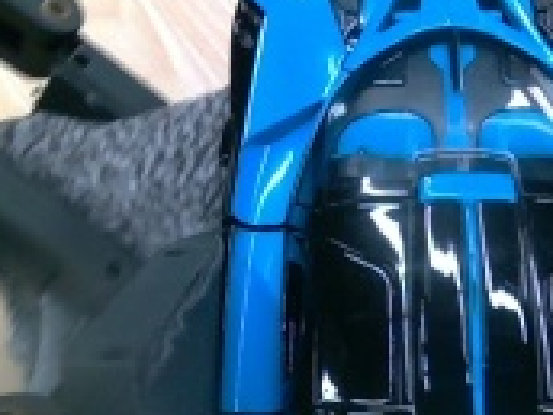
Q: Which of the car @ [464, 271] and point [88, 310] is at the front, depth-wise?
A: the car @ [464, 271]
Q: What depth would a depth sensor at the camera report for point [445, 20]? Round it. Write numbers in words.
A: nine centimetres
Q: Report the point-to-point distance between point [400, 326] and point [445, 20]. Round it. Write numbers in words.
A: four centimetres
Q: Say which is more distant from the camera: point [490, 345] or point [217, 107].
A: point [217, 107]
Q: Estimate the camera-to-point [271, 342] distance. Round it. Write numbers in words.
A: eight centimetres
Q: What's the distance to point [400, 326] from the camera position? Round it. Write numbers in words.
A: eight centimetres
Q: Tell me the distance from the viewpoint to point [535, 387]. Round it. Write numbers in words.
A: seven centimetres
